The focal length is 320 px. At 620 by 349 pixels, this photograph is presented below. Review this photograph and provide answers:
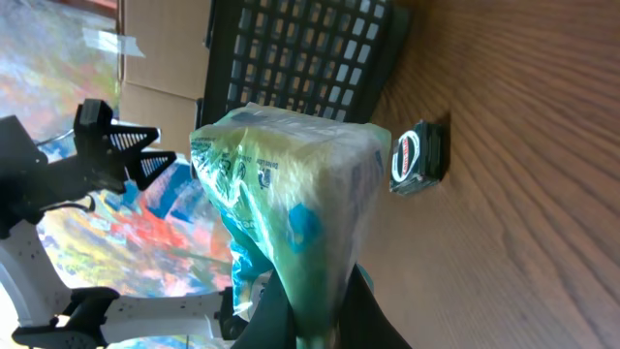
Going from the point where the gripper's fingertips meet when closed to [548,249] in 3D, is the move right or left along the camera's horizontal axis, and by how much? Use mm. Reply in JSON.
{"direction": "right", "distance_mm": 141}

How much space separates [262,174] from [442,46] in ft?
1.186

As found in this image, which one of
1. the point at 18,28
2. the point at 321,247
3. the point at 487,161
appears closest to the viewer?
the point at 321,247

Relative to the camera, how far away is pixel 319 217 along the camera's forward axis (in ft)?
0.207

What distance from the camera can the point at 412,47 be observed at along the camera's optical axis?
437 mm

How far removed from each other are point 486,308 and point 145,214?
3.848ft

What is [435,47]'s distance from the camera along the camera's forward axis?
371mm

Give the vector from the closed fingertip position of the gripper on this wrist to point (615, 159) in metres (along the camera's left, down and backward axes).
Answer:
(-0.158, -0.042, -0.064)

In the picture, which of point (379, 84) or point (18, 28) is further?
point (18, 28)

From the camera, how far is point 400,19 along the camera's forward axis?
0.460 metres

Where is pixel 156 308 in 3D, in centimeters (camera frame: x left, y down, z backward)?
(26.3, 23.7, -54.4)

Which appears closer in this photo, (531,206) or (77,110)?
(531,206)

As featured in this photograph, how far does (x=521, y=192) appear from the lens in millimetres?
208

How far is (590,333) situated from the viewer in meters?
0.153

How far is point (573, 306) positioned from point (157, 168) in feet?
1.706

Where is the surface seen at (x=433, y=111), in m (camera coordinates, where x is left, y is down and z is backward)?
(-0.138, -0.067, -0.342)

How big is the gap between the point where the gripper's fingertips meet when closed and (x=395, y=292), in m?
0.271

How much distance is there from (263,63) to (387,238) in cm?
30.4

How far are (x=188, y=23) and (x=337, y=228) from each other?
2.988ft

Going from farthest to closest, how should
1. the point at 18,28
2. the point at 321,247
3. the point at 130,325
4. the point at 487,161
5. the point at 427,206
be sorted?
the point at 18,28, the point at 130,325, the point at 427,206, the point at 487,161, the point at 321,247

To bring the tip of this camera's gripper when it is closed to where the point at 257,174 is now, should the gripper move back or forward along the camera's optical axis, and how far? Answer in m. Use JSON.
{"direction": "back", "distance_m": 0.024}

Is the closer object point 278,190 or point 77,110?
point 278,190

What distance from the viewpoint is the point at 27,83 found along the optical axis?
0.912 metres

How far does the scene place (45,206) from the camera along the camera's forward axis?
42.0cm

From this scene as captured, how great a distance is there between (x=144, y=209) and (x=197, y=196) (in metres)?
0.202

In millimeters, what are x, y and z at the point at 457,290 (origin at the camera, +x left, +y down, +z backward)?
(-118, 92, -245)

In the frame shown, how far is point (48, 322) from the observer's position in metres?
0.497
